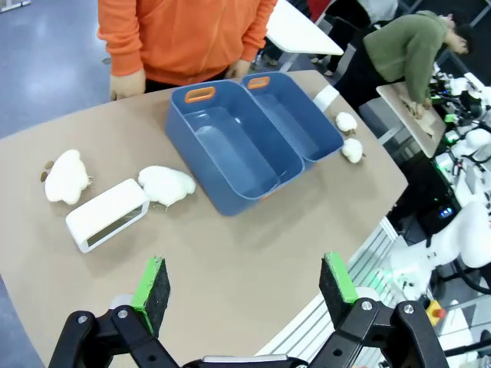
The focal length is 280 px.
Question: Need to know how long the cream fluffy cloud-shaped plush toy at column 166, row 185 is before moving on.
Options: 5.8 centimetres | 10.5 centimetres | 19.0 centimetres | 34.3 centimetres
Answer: 10.5 centimetres

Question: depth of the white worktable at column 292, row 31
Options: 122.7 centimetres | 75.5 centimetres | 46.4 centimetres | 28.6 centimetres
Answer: 122.7 centimetres

